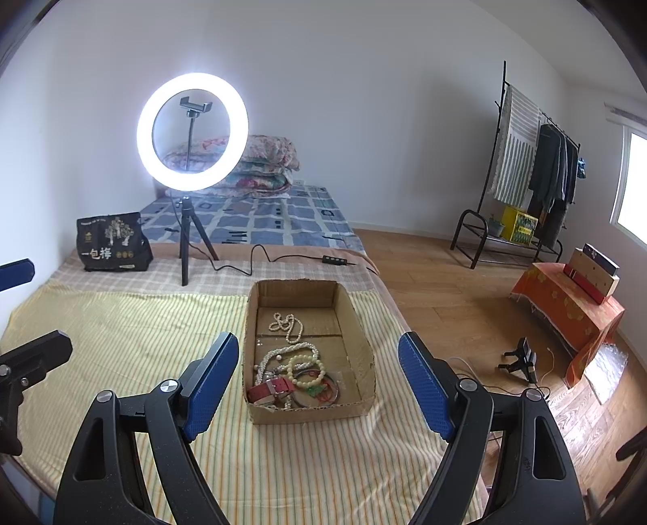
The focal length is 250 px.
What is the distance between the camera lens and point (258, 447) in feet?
0.806

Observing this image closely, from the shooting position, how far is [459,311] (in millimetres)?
1114

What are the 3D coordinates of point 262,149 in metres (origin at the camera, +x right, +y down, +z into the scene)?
(-0.271, -0.578, 1.090)

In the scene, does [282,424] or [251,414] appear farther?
[282,424]

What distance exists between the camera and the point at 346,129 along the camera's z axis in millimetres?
1521

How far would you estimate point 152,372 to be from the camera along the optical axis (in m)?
0.301

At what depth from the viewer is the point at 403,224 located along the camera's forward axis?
76.49 inches

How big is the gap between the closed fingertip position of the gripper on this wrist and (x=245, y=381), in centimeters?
20.3

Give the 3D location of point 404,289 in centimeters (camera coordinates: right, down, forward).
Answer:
(44.4, 10.7, 123.6)

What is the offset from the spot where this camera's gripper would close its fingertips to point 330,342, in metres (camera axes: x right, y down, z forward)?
(0.021, 0.092, 0.292)

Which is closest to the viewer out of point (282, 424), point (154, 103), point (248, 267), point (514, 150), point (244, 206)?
point (282, 424)

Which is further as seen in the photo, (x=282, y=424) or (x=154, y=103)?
(x=154, y=103)

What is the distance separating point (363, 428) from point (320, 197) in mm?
1274

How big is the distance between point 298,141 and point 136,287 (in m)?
1.430

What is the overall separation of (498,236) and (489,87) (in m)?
1.333

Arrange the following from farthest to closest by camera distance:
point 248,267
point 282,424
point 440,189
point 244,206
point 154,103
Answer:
point 440,189 > point 244,206 > point 248,267 > point 154,103 > point 282,424

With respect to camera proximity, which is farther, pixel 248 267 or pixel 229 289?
pixel 248 267

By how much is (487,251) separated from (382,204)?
3.635ft

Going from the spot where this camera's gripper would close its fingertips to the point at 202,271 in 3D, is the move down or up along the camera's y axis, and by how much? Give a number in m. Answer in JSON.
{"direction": "up", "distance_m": 0.030}

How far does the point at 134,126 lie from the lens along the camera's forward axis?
0.744 m

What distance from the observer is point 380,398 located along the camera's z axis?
1.095ft

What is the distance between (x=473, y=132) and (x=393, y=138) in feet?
2.524

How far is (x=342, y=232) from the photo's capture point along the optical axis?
3.128 feet

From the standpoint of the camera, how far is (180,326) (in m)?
0.401

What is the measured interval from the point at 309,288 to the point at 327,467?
1.058 feet

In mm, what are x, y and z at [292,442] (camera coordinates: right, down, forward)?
(-33, 220, 259)

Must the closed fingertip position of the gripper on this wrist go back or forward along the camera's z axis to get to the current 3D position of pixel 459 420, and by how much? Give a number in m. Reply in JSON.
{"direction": "back", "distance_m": 0.071}
